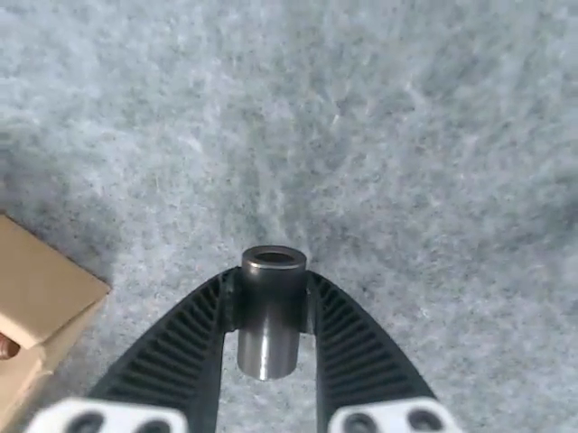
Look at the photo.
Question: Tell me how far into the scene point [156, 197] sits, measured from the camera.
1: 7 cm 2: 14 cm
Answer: 2

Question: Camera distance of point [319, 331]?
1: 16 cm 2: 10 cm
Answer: 2

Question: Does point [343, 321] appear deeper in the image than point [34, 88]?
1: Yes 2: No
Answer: 2

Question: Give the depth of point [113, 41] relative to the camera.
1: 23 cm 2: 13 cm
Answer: 2

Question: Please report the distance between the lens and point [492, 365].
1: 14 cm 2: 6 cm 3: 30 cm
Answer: 1

